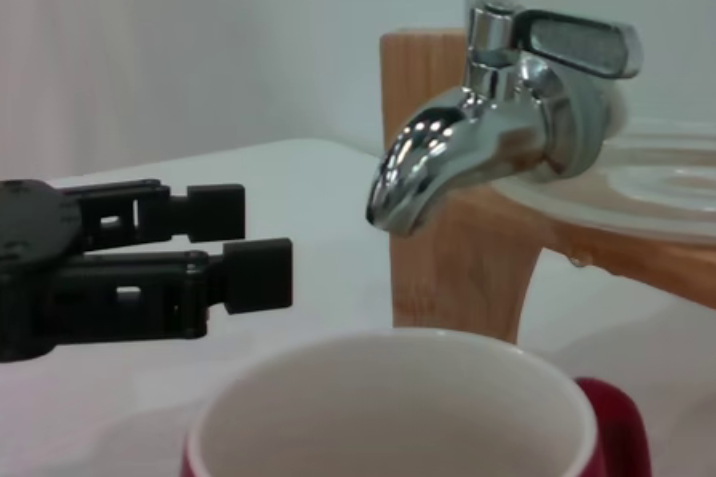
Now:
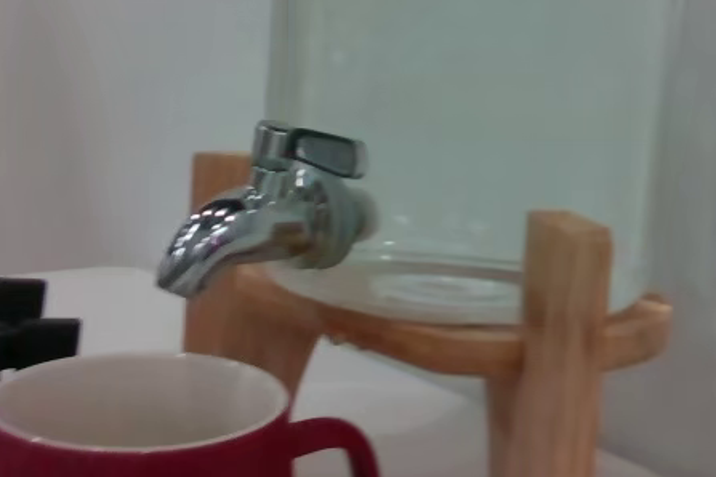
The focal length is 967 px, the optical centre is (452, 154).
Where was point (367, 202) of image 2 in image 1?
[613, 88]
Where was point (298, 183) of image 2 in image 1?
[523, 74]
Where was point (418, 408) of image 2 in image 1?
[648, 294]
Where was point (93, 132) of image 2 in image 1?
[262, 0]
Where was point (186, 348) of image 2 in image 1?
[395, 259]
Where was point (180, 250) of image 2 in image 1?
[391, 174]
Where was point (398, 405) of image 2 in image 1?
[624, 292]
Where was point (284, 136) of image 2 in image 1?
[508, 21]
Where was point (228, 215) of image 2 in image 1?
[444, 128]
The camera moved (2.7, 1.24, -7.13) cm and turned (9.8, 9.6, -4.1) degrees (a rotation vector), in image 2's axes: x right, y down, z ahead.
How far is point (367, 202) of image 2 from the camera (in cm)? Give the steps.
Same point in image 1: (613, 88)
Lens distortion: small
Corrected for the turn = (613, 88) rotated by (-9.8, -9.6, 4.1) degrees = (448, 260)
Disparity in x = 448 − 367 = 81 px
Pixels from centre = 448 − 452 = -4 px
Depth = (focal length × move right − pixels from centre × move ahead) / disparity = (967 × 2.7 − (-4) × (-7.13)) / 81 = (2610.9 − 28.52) / 81 = 2582.38 / 81 = 31.9 cm
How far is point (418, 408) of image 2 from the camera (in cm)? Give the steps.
Same point in image 1: (648, 294)
Lens distortion: small
Corrected for the turn = (648, 294) rotated by (-9.8, -9.6, 4.1) degrees = (471, 473)
Disparity in y = 473 − 408 = 65 px
Pixels from centre = 473 − 154 = 319 px
Depth = (focal length × move down − pixels from centre × move ahead) / disparity = (967 × 1.24 − 319 × (-7.13)) / 65 = (1199.08 − (-2274.47)) / 65 = 3473.55 / 65 = 53.4 cm
